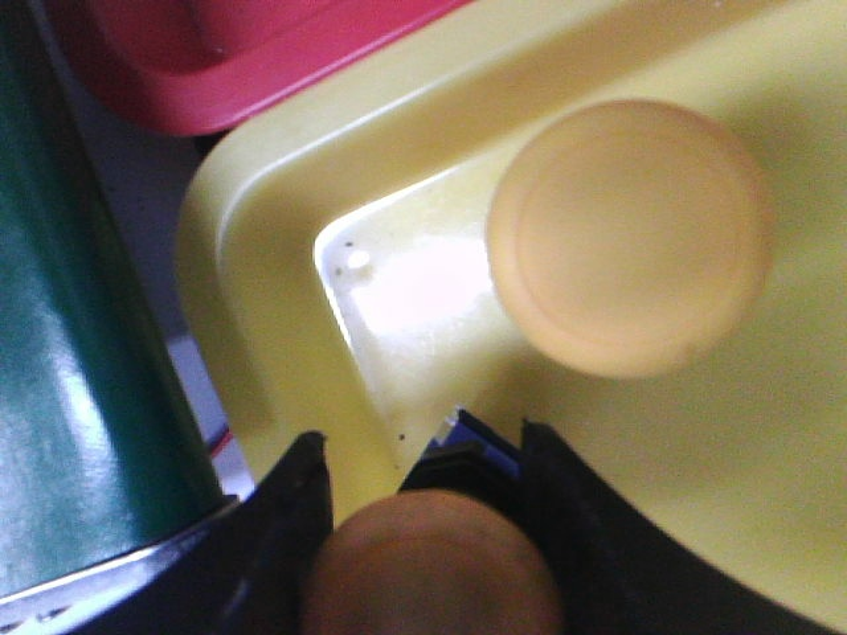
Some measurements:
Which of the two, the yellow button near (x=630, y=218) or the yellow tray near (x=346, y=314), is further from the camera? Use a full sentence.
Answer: In this photo, of the yellow button near (x=630, y=218) and the yellow tray near (x=346, y=314), the more distant one is the yellow tray.
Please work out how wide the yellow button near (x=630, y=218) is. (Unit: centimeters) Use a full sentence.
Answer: The breadth of the yellow button near (x=630, y=218) is about 3.8 centimetres.
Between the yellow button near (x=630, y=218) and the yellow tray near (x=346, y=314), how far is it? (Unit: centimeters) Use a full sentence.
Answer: Measured point to point, the yellow tray near (x=346, y=314) and the yellow button near (x=630, y=218) are 10.6 centimetres apart.
